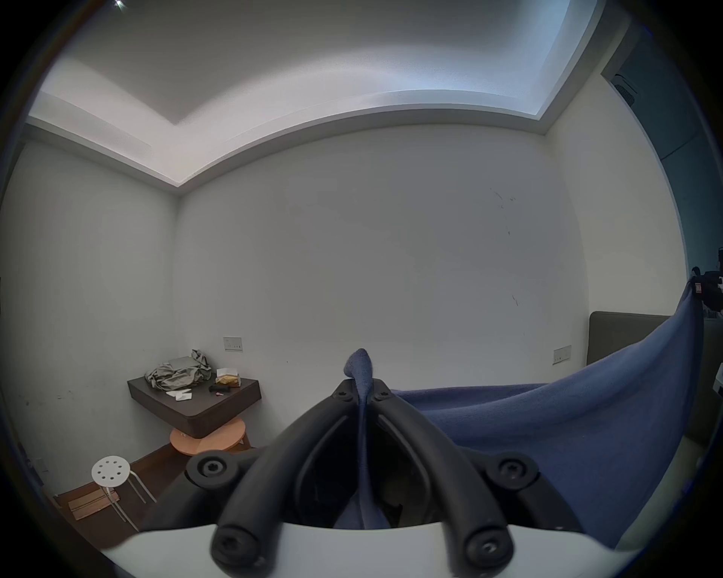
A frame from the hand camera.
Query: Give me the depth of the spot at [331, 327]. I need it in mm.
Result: approx. 1177mm
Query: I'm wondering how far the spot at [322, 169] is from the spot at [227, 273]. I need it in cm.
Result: approx. 95.6cm
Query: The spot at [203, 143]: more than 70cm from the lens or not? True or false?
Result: true
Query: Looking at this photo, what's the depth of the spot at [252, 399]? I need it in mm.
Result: approx. 1148mm
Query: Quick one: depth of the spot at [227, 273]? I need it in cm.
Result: approx. 131.4cm
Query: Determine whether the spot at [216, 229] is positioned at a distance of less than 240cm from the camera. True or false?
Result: true
